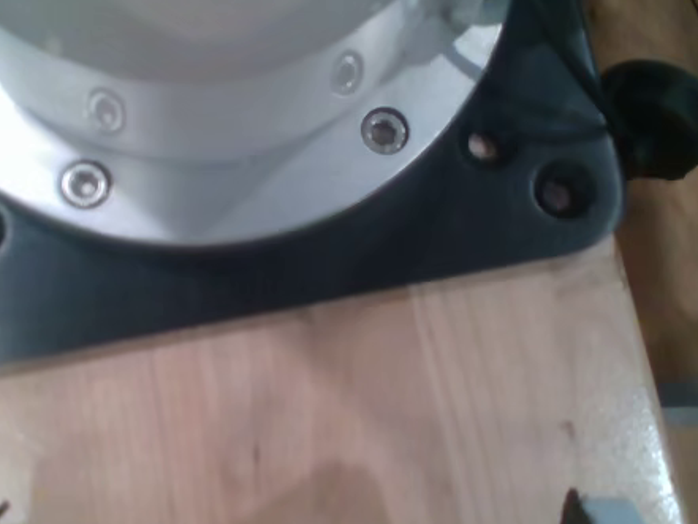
the point at x=40, y=144 depth value: 16.8 centimeters
the point at x=554, y=322 depth: 19.1 centimeters
the point at x=144, y=483 or the point at x=192, y=83 in front: The point at x=192, y=83
d(the point at x=26, y=155, the black base plate at x=274, y=274): 4.9 centimeters
the black base plate at x=274, y=274 depth value: 18.2 centimeters
